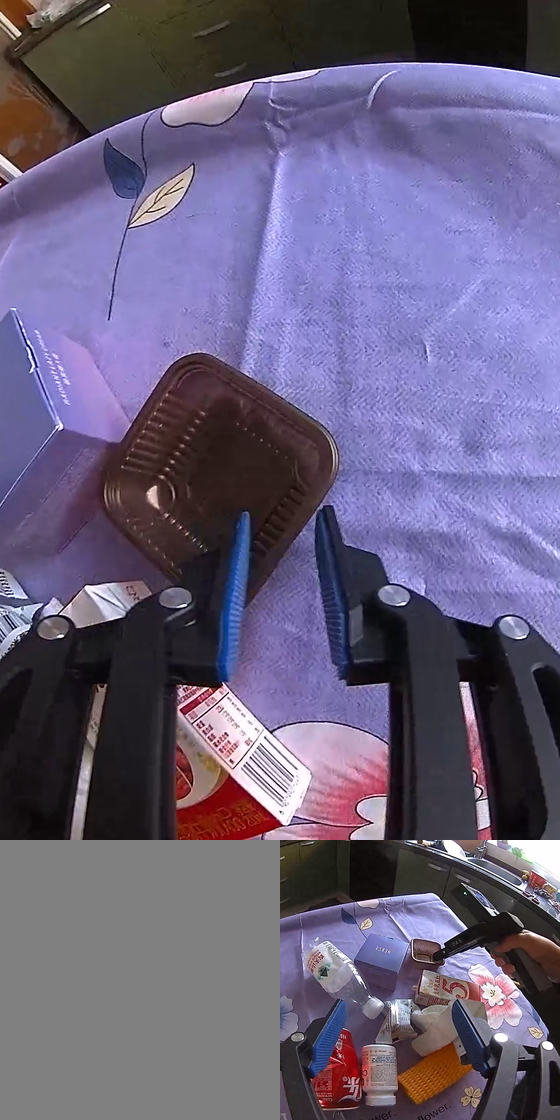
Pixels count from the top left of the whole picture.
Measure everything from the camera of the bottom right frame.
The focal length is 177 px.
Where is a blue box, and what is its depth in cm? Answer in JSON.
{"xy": [382, 956], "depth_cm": 29.4}
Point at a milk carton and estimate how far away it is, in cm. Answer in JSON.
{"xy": [443, 989], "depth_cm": 28.6}
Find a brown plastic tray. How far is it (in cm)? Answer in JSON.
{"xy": [423, 954], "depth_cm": 35.6}
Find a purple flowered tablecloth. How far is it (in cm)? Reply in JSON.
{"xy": [280, 954], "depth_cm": 32.9}
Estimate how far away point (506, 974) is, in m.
0.239
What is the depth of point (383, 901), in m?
0.476
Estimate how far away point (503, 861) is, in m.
1.001
